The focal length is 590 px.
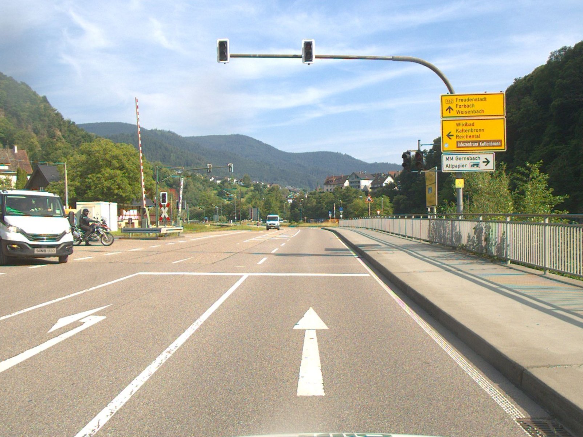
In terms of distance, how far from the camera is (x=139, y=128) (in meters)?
39.7

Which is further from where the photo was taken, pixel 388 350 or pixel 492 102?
pixel 492 102

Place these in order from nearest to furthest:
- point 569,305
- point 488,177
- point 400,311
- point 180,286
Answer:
point 569,305 < point 400,311 < point 180,286 < point 488,177

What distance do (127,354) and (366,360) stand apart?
8.68 feet

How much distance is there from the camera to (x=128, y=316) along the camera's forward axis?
30.1 feet

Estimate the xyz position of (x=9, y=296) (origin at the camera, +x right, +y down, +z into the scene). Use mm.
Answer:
(-5380, 1424, 11470)

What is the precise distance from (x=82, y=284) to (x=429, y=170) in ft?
51.1

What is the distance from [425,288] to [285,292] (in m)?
2.82

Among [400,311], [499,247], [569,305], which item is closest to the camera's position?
[569,305]

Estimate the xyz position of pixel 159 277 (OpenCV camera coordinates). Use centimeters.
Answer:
(-327, 140, 1475)

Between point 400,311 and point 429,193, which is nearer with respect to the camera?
point 400,311

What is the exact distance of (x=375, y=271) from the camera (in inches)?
639

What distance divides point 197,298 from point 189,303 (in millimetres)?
657

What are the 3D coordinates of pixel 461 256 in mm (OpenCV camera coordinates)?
(5134, 1086, 17617)

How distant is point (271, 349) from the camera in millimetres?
6900

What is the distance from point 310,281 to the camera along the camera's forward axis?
13870mm

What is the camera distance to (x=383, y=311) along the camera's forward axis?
31.3 ft

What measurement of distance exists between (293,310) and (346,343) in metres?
2.66

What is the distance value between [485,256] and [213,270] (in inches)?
310

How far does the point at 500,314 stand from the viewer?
794 centimetres

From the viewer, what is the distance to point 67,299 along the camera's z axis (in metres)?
11.1

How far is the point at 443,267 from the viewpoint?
1444 cm

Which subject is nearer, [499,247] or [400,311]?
[400,311]
